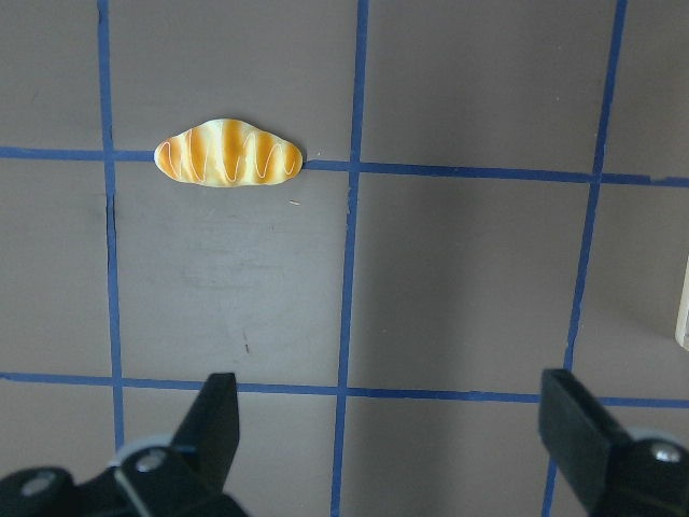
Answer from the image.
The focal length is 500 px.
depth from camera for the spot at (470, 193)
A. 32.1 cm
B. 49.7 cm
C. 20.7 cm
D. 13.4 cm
B. 49.7 cm

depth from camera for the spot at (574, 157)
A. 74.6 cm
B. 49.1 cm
B. 49.1 cm

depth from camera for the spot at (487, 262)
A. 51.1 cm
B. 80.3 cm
A. 51.1 cm

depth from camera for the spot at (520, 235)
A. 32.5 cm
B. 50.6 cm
B. 50.6 cm

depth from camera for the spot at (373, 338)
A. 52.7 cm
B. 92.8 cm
A. 52.7 cm

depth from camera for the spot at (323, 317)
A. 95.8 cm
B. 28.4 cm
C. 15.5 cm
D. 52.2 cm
D. 52.2 cm

